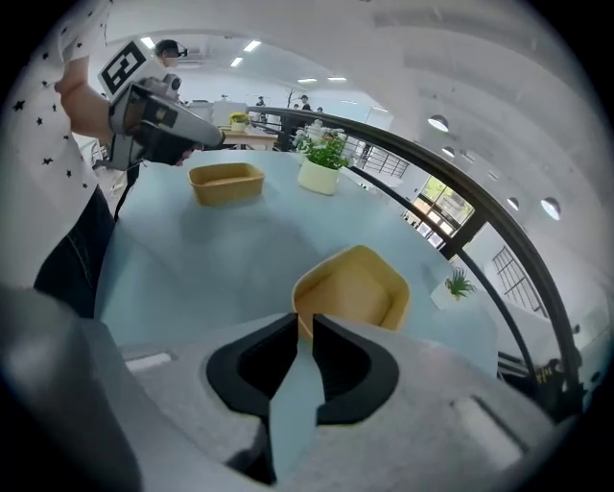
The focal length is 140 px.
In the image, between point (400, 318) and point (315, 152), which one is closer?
point (400, 318)

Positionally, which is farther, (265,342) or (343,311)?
(343,311)

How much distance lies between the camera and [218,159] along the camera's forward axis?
17.82 inches

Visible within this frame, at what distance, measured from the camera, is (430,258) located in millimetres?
354

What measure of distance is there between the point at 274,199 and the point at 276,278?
214mm

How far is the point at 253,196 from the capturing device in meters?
0.328

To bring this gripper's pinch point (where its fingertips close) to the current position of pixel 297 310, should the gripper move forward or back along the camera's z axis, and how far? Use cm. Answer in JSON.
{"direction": "forward", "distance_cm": 6.4}

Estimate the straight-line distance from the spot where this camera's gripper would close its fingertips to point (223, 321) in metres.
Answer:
0.101

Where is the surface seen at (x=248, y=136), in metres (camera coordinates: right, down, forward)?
(-0.425, -0.781, 0.929)

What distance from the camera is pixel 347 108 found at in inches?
158.67

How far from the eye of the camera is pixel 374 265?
226 mm

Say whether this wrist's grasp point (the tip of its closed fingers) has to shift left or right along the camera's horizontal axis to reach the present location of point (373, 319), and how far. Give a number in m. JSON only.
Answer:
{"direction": "right", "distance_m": 0.107}

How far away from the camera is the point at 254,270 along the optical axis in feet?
0.649

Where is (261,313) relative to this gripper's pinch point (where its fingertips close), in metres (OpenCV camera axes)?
(-0.045, 0.036, 0.052)

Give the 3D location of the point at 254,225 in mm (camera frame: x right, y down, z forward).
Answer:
(-94, -26, 262)

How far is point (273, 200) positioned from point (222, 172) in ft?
0.538

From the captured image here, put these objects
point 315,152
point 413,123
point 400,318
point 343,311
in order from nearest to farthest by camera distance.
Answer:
point 400,318 < point 343,311 < point 315,152 < point 413,123

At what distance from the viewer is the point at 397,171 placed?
491.0 cm

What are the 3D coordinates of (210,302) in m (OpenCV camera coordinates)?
(-0.114, 0.076, 0.149)

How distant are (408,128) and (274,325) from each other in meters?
6.662

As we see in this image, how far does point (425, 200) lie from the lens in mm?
4442

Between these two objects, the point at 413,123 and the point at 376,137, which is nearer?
the point at 376,137

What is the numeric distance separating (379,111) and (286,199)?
6.014 m

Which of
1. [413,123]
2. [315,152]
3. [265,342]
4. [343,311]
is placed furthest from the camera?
[413,123]

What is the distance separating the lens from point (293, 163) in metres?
0.586

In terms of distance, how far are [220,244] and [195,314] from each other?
112 millimetres

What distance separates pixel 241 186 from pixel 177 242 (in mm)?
169
